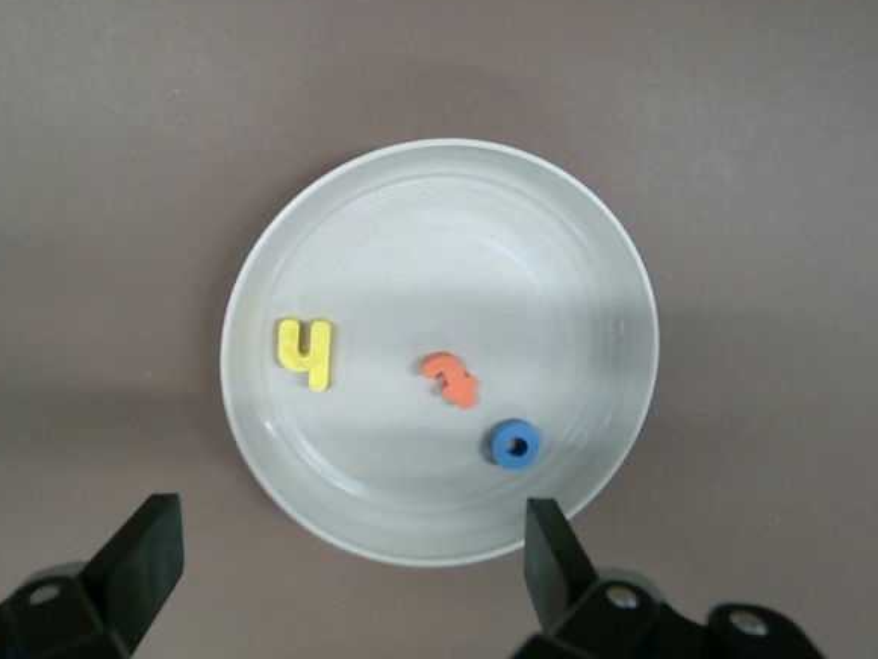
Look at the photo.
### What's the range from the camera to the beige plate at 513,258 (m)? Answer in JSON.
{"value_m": 0.276}

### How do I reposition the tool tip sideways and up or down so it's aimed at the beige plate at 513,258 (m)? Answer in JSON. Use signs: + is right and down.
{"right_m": 0.067, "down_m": -0.065}

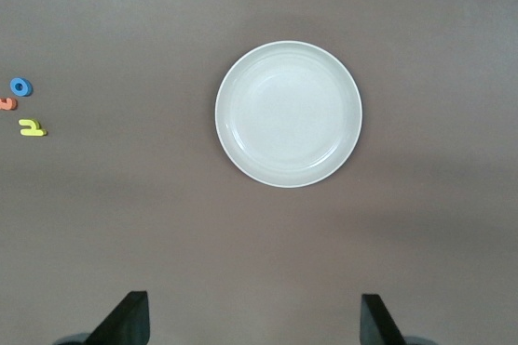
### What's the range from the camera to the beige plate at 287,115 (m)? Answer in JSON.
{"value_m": 0.506}

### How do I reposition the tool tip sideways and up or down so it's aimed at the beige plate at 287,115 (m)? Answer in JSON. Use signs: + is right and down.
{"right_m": 0.022, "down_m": -0.096}

